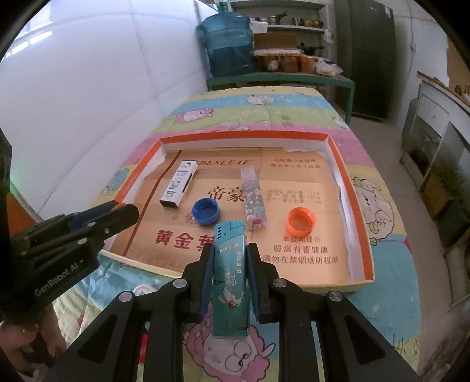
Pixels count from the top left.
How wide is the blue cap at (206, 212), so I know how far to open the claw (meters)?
0.031 m.

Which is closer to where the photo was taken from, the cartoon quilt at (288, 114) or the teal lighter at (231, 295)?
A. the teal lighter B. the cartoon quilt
A

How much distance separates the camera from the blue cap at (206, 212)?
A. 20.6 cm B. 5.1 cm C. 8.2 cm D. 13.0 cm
A

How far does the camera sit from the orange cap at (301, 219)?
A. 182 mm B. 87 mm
A

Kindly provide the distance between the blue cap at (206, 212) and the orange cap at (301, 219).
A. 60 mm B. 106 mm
B

